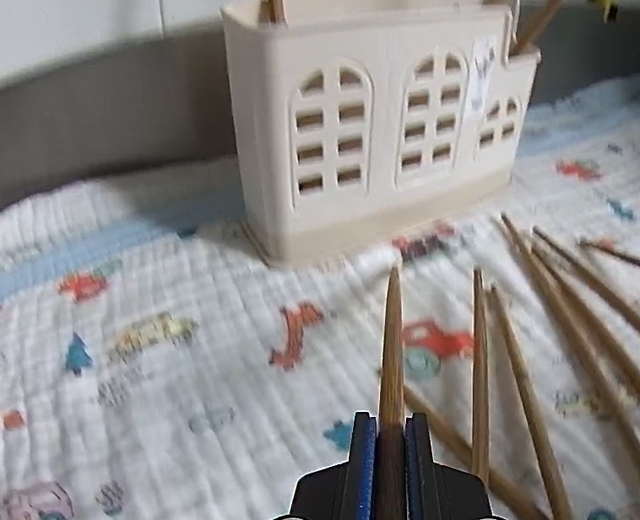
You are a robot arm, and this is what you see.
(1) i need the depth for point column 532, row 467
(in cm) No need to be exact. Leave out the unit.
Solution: 20
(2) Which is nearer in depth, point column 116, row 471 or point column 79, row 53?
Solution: point column 116, row 471
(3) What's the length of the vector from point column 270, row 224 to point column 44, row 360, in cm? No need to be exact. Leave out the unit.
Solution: 15
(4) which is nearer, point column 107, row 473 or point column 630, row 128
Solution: point column 107, row 473
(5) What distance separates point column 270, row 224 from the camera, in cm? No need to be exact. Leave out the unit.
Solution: 29
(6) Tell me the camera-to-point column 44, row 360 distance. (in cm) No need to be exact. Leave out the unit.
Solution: 25
